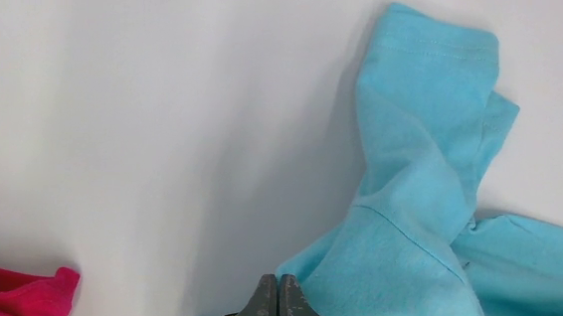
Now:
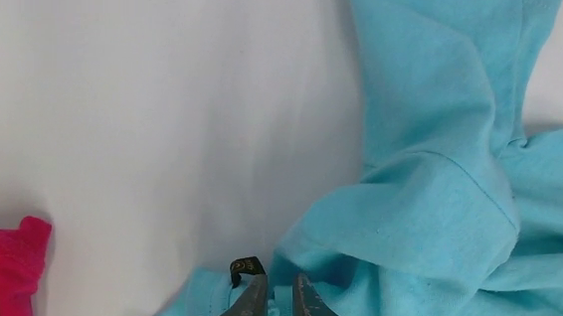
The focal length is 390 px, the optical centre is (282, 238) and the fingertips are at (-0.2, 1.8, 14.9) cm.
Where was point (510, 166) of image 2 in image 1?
[462, 241]
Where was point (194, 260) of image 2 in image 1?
[195, 310]
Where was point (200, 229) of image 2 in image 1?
[200, 284]
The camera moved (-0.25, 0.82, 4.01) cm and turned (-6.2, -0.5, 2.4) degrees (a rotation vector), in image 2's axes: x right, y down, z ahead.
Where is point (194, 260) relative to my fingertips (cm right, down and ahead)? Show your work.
In image 1: (195, 310)
Lens distortion: small
Without the rotation = (195, 310) rotated by (6.2, 0.5, -2.4) degrees = (202, 270)
Disparity in y = 270 - 260 = 10 px
Pixels from centre = 270 - 238 = 32 px
Depth = (focal length * move down - pixels from centre * move ahead) / disparity = (390 * 0.82 - 32 * 4.01) / 10 = (319.8 - 128.32) / 10 = 191.48 / 10 = 19.1 cm
Right of the camera = (x - centre x) * depth / focal length = (194 - 282) * 19.1 / 390 = -4.3 cm
Down from the camera = (y - centre y) * depth / focal length = (260 - 238) * 19.1 / 390 = 1.1 cm
Offset = (right, down, depth) - fingertips = (-4.3, 1.1, 19.1) - (-0.2, 1.8, 14.9) = (-4.1, -0.7, 4.2) cm
If I closed now, would that point be between the fingertips? no
